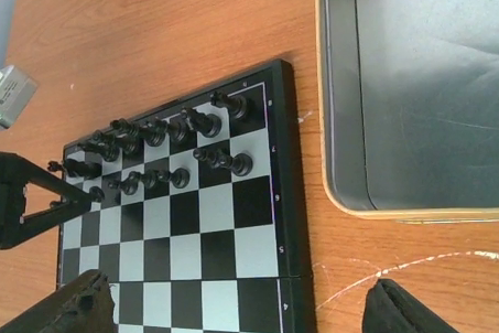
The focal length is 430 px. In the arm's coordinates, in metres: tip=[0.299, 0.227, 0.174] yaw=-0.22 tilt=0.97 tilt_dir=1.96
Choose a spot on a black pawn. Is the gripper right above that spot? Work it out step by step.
Black pawn: at (235, 104)
Where the gripper would land: (452, 274)
Offset right in the image ≈ -0.116 m
Offset up in the image ≈ 0.110 m
Image right, in the arm's axes = (cos(yaw), sin(yaw)) = (cos(-0.22), sin(-0.22)) = (0.976, -0.218)
Image up, in the arm's axes = (-sin(yaw), cos(yaw)) = (0.218, 0.976)
Move = offset right × image right + offset up × image up = -0.116 × (0.976, -0.218) + 0.110 × (0.218, 0.976) = (-0.089, 0.133) m
Goal = tip + move = (0.299, 0.227) + (-0.089, 0.133) = (0.210, 0.360) m
Length of the move = √((-0.089)² + 0.133²) = 0.160 m
Lined up (within 0.02 m)? 0.160 ≥ 0.02, so no
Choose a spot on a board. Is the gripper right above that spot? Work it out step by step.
Board: at (204, 259)
Where the gripper would land: (452, 274)
Offset right in the image ≈ -0.156 m
Offset up in the image ≈ 0.008 m
Image right, in the arm's axes = (cos(yaw), sin(yaw)) = (cos(-0.22), sin(-0.22)) = (0.976, -0.218)
Image up, in the arm's axes = (-sin(yaw), cos(yaw)) = (0.218, 0.976)
Move = offset right × image right + offset up × image up = -0.156 × (0.976, -0.218) + 0.008 × (0.218, 0.976) = (-0.151, 0.042) m
Goal = tip + move = (0.299, 0.227) + (-0.151, 0.042) = (0.148, 0.269) m
Length of the move = √((-0.151)² + 0.042²) = 0.157 m
Lined up (within 0.02 m)? 0.157 ≥ 0.02, so no
